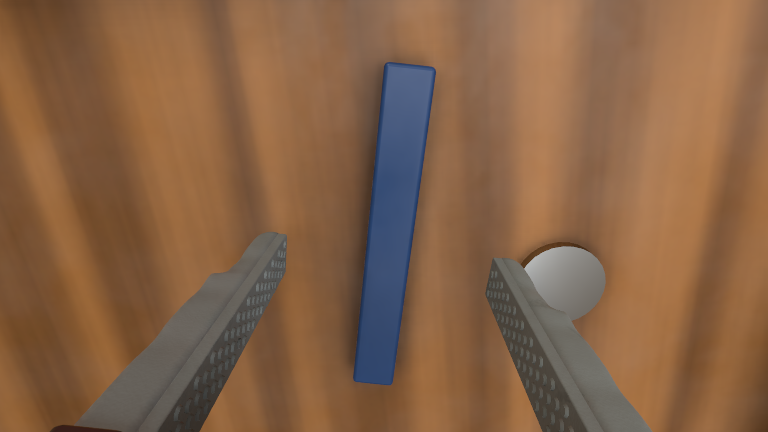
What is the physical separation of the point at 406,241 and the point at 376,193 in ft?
0.082

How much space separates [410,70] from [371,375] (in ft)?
0.465

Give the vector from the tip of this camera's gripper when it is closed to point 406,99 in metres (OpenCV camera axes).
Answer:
(0.007, -0.064, -0.006)

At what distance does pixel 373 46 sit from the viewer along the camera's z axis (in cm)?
16.6

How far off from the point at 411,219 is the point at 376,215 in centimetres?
1.5

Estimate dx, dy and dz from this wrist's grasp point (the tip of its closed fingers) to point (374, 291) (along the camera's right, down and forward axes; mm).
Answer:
(-6, 15, 22)

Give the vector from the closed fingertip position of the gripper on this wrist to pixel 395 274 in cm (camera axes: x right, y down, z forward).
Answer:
(0.3, 0.7, 1.9)

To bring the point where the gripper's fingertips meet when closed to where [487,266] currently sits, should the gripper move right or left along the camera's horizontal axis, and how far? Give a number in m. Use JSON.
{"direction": "right", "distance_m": 0.047}

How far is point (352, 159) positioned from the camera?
0.182 meters

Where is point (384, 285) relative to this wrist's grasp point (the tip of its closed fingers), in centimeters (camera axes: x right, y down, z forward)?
(-0.1, 1.2, 2.1)

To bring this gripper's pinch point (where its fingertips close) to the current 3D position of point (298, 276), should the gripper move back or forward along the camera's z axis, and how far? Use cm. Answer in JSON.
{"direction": "forward", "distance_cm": 3.4}

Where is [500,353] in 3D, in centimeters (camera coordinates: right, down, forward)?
(5.9, 7.0, 21.3)

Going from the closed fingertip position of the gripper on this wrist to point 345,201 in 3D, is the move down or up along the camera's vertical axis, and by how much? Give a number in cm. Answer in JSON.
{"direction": "up", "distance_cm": 2.6}

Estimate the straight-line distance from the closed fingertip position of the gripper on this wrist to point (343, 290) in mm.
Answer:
45

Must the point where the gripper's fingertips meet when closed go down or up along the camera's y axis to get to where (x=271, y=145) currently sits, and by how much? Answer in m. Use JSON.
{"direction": "up", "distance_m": 0.050}

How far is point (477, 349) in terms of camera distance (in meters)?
0.212

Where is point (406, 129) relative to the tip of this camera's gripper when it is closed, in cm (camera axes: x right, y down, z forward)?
(0.7, -5.3, -0.2)

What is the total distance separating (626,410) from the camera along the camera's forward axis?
0.297 feet

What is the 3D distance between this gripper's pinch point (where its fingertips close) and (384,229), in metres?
0.018

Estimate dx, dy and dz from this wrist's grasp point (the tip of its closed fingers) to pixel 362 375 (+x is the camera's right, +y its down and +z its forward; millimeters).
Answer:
(-12, 59, 38)
